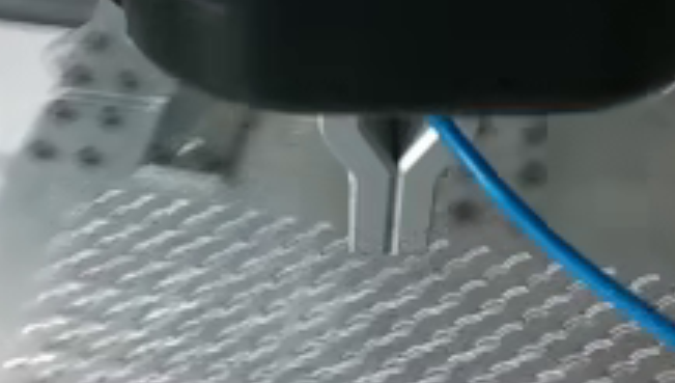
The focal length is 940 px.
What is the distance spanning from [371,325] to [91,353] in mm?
136

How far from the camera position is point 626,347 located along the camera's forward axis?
43.2 cm

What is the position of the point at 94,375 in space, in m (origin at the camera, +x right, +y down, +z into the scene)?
(-0.115, 0.087, 0.448)

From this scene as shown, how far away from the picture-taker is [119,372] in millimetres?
447

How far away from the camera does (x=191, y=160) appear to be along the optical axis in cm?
51.7

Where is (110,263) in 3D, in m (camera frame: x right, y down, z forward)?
(-0.117, 0.037, 0.486)

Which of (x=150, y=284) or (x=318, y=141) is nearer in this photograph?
(x=150, y=284)

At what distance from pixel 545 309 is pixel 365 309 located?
0.085m

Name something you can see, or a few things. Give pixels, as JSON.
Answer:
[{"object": "slack blue cable", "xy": [617, 294]}]

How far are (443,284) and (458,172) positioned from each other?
0.069 meters

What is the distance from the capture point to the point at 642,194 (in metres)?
0.482

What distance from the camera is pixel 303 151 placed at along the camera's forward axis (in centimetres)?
52.0

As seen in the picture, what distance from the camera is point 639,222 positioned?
47.3 centimetres

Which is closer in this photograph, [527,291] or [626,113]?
[527,291]

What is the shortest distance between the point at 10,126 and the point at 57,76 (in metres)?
0.043

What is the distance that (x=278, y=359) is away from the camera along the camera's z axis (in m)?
0.444

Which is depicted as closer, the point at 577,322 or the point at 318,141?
the point at 577,322

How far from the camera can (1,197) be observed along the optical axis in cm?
51.7
